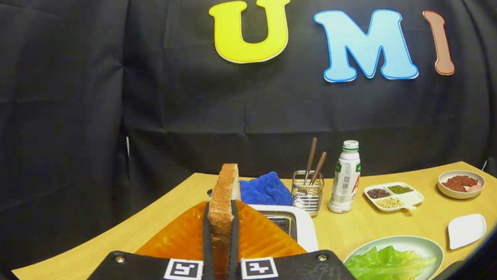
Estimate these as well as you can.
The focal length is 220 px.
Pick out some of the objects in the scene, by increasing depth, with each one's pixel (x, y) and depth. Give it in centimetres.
- white divided dish: [306, 238]; 16.5 cm
- white bottle: [347, 170]; 41.9 cm
- blue cloth: [267, 189]; 48.9 cm
- colorful letter: [384, 34]; 54.8 cm

